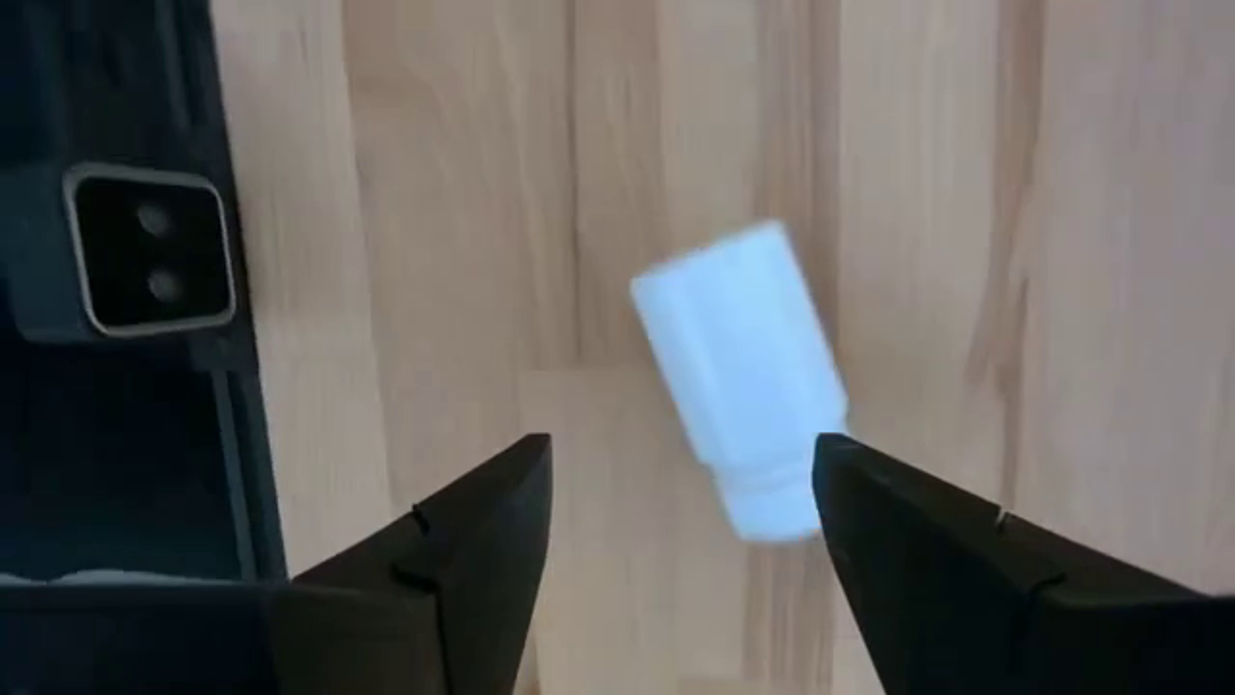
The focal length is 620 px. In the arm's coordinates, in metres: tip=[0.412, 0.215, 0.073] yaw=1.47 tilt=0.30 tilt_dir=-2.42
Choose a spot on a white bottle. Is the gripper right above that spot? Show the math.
White bottle: pixel (722, 300)
Spot straight below the gripper: (710, 384)
Offset right in the image ≈ 0.003 m
Offset up in the image ≈ 0.023 m
Image right, in the arm's axes = (cos(yaw), sin(yaw)) = (cos(1.47), sin(1.47)) = (0.101, 0.995)
Image up, in the arm's axes = (-sin(yaw), cos(yaw)) = (-0.995, 0.101)
Move = offset right * image right + offset up * image up = 0.003 * (0.101, 0.995) + 0.023 * (-0.995, 0.101) = (-0.023, 0.005) m
New position = tip + move = (0.412, 0.215) + (-0.023, 0.005) = (0.389, 0.220) m
Length of the move = sqrt((-0.023)^2 + 0.005^2) = 0.024 m
Lined up (within 0.02 m)? 0.024 >= 0.02, so no
